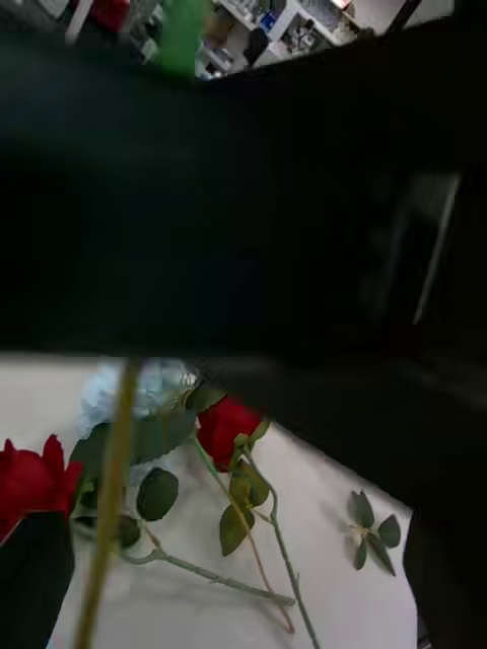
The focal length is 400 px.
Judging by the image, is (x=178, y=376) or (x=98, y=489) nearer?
(x=98, y=489)

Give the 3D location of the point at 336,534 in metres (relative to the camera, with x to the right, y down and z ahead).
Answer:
(0.120, 0.267, 0.500)

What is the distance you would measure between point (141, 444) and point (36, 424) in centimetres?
10.3

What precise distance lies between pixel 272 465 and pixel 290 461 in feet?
0.134

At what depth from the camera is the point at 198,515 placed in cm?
39.0

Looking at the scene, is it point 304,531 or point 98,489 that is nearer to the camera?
point 98,489

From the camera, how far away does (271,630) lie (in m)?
0.355

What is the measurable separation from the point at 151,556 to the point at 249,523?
134mm

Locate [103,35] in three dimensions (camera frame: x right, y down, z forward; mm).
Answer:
(-1943, -4098, 5568)

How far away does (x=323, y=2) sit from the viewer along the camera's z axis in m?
5.016

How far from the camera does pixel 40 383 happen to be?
0.377 m

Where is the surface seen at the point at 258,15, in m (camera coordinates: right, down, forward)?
(0.230, -4.228, 5.369)

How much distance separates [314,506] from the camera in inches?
20.10

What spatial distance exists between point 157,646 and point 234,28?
7.072 m

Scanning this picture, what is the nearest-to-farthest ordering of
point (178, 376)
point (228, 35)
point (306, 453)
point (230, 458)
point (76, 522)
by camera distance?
1. point (76, 522)
2. point (178, 376)
3. point (230, 458)
4. point (306, 453)
5. point (228, 35)

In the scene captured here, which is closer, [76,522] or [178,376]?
[76,522]

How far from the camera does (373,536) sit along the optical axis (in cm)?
53.9

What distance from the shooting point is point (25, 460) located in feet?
0.846

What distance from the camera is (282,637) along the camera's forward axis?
357 millimetres

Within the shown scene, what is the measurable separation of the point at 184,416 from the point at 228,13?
6.949 m

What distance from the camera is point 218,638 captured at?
0.321m

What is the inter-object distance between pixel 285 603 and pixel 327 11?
6.415 m

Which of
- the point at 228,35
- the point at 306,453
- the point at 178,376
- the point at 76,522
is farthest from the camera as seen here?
the point at 228,35
